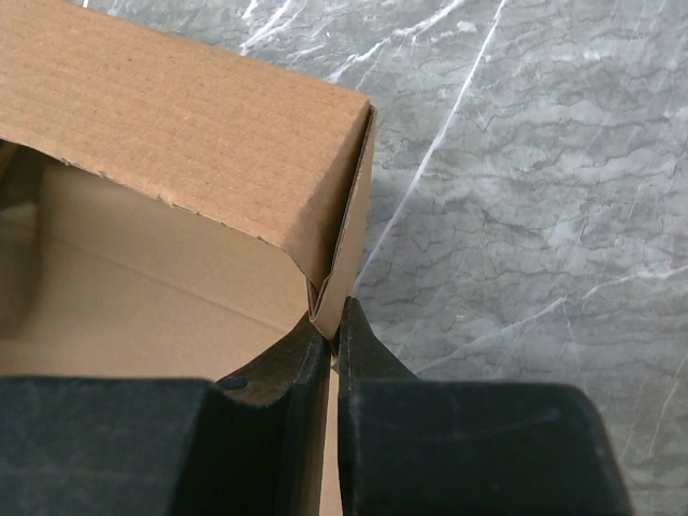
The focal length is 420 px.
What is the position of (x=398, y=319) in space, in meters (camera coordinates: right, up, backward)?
(0.021, -0.030, -0.195)

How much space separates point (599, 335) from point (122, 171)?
0.192m

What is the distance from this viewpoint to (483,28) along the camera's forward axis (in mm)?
197

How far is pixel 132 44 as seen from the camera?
0.352 feet

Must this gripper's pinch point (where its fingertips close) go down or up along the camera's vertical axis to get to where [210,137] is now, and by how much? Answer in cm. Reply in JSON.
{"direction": "up", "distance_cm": 4.5}

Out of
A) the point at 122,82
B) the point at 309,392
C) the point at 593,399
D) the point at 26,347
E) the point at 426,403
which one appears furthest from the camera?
the point at 26,347

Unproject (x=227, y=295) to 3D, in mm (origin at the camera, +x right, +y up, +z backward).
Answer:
(-55, -17, -186)

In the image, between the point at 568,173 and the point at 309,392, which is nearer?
the point at 309,392

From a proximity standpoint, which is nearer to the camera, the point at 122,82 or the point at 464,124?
the point at 122,82

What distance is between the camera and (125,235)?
0.640 feet

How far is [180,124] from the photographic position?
9.5 cm

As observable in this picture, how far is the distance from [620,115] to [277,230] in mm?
180

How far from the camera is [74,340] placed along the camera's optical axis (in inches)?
7.81

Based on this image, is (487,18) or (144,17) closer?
(487,18)

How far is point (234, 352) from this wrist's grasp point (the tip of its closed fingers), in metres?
0.063

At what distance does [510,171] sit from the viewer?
0.632ft

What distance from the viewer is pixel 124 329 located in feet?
0.635

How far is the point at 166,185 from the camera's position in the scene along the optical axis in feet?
0.285

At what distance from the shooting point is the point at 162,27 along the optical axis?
0.216 metres

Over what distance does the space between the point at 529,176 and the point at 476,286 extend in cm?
5.5

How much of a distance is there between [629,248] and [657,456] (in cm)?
9.0

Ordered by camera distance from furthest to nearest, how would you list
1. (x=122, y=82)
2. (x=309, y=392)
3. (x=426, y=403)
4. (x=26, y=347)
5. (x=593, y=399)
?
(x=26, y=347), (x=593, y=399), (x=122, y=82), (x=309, y=392), (x=426, y=403)

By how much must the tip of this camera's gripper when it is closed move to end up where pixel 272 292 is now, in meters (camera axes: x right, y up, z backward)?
(-0.029, 0.002, -0.035)

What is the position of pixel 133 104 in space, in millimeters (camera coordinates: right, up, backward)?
(-51, 35, -97)

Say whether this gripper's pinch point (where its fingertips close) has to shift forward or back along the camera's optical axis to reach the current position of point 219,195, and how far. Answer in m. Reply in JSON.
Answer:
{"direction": "back", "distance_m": 0.063}

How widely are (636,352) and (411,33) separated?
0.178 metres

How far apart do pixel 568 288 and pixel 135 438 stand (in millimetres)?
192
